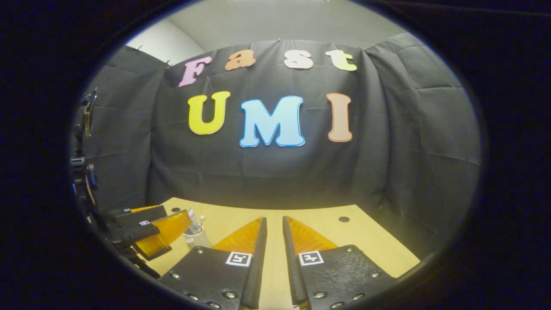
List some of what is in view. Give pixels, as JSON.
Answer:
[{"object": "toothpaste", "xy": [195, 223]}]

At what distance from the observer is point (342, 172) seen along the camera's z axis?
64.5cm

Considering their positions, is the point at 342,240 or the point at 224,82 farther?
the point at 224,82

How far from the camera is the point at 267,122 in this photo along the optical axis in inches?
26.55

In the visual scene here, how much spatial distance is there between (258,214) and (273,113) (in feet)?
1.83

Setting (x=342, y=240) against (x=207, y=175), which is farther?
(x=207, y=175)

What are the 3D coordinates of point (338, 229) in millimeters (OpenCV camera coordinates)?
(237, 302, 424)

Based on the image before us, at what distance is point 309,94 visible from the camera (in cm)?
65.0

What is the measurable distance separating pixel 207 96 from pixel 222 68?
0.27m

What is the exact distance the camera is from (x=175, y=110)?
0.71 metres

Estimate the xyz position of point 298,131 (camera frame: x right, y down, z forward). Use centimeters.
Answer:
(10.9, -15.6, 65.7)

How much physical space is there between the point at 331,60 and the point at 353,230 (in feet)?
3.53

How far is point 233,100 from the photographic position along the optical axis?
69.8 centimetres

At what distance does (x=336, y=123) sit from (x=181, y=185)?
1.00m

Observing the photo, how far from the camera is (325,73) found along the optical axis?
63.5cm

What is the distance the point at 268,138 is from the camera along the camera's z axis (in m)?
0.68

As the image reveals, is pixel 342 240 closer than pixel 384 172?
Yes

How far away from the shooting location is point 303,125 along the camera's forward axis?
654mm
